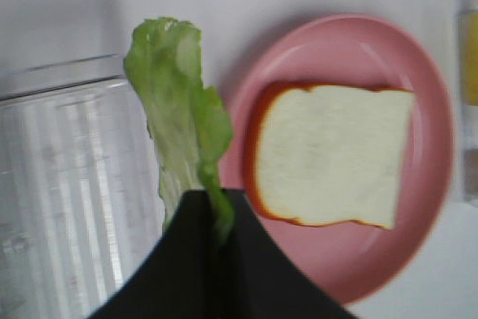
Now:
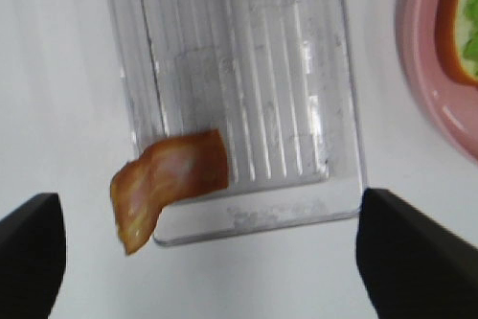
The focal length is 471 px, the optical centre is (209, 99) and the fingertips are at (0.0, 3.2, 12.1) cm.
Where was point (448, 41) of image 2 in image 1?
[252, 184]
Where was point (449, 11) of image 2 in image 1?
[251, 153]
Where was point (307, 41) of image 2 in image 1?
[116, 200]
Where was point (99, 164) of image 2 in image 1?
out of view
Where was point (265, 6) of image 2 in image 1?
[66, 169]
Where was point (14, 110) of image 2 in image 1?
out of view
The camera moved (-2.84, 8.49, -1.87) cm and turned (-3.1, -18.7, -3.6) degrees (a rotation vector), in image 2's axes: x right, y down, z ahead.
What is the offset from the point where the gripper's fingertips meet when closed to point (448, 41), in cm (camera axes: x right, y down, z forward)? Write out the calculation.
Same point in image 1: (252, 184)
Lens distortion: small
Without the rotation = (252, 184) rotated by (3.1, 18.7, 3.6) degrees = (411, 172)
Disparity in y = 172 − 41 = 131 px
Pixels from centre = 172 − 99 = 73 px
Depth = (focal length × move down − pixels from centre × move ahead) / disparity = (471 × 8.49 − 73 × (-1.87)) / 131 = (3998.79 − (-136.51)) / 131 = 4135.3 / 131 = 31.6 cm
Right of the camera ≈ 15.8 cm
Down from the camera ≈ -3.8 cm
Offset = (right, down, depth) − fingertips = (15.8, -3.8, 31.6) − (0.0, 3.2, 12.1) = (15.8, -7.0, 19.5) cm
Between the fingers? no
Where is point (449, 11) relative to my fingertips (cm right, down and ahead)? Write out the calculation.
Same point in image 1: (251, 153)
Lens distortion: small
Without the rotation = (251, 153) rotated by (3.1, 18.7, 3.6) degrees = (413, 139)
Disparity in y = 139 − 11 = 128 px
Pixels from centre = 139 − 99 = 40 px
Depth = (focal length × move down − pixels from centre × move ahead) / disparity = (471 × 8.49 − 40 × (-1.87)) / 128 = (3998.79 − (-74.8)) / 128 = 4073.59 / 128 = 31.8 cm
Right of the camera ≈ 16.0 cm
Down from the camera ≈ -5.9 cm
Offset = (right, down, depth) − fingertips = (16.0, -5.9, 31.8) − (0.0, 3.2, 12.1) = (16.0, -9.1, 19.7) cm
Between the fingers? no
